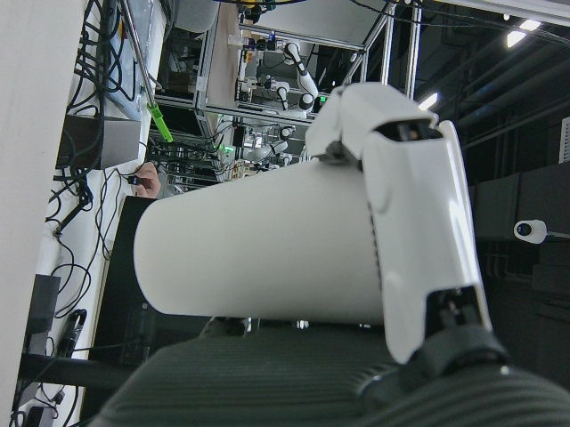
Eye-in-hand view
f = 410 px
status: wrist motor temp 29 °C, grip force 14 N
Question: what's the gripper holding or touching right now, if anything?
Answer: a smooth white cylindrical object

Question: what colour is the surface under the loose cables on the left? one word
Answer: white

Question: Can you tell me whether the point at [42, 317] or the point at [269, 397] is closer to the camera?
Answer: The point at [269, 397].

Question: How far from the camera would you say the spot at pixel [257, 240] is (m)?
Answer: About 0.143 metres.

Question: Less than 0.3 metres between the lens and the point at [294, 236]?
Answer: Yes.

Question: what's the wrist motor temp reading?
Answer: 29 °C

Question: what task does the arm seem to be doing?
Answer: It seems to be grasping and handling an object at a lab workstation.

